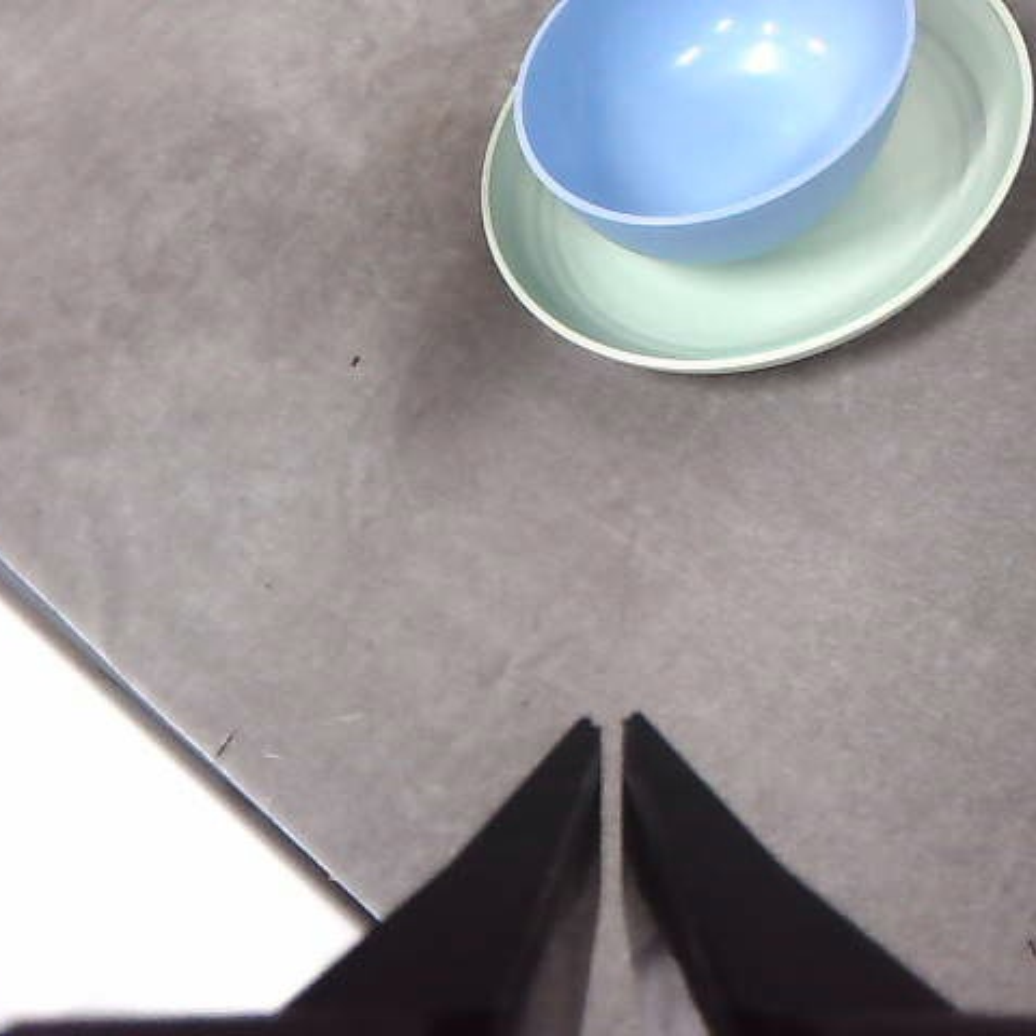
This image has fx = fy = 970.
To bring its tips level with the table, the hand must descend 17.9 centimetres.
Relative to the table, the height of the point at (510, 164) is 2.4 centimetres.
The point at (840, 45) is 2.5 centimetres above the table.
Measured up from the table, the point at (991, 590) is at 0.0 centimetres.
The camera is 29.9 centimetres above the table.
